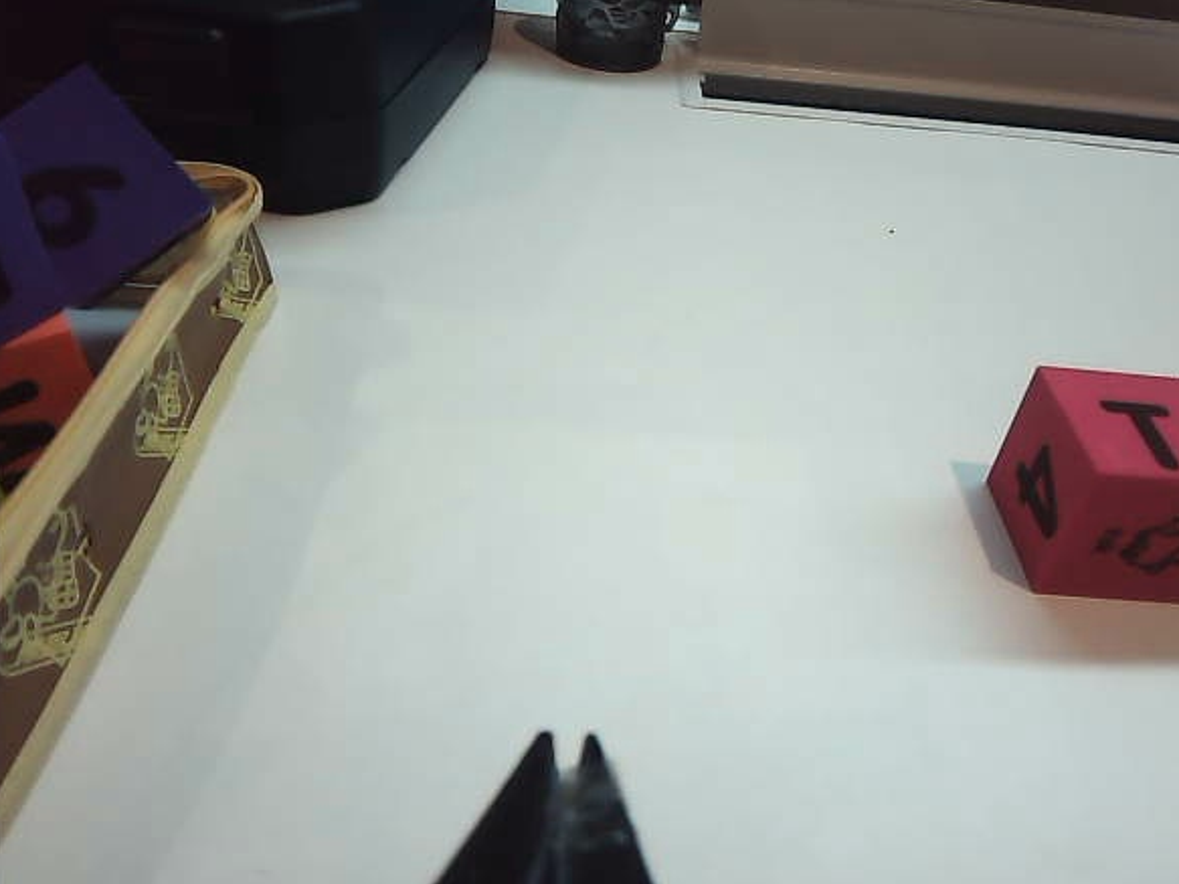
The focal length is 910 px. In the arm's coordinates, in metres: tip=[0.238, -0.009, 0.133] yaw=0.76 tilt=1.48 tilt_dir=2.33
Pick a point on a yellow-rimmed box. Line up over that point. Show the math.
Yellow-rimmed box: at (162, 391)
Going straight down, the gripper lands: below the image
Offset right in the image ~ -0.134 m
Offset up in the image ~ 0.167 m
Image right, in the arm's axes = (cos(yaw), sin(yaw)) = (cos(0.76), sin(0.76)) = (0.725, 0.689)
Image up, in the arm's axes = (-sin(yaw), cos(yaw)) = (-0.689, 0.725)
Move = offset right * image right + offset up * image up = -0.134 * (0.725, 0.689) + 0.167 * (-0.689, 0.725) = (-0.212, 0.029) m
New position = tip + move = (0.238, -0.009) + (-0.212, 0.029) = (0.026, 0.020) m
Distance to move = sqrt((-0.212)**2 + 0.029**2) = 0.214 m
Lined up already (within 0.02 m)? 0.214 >= 0.02, so no
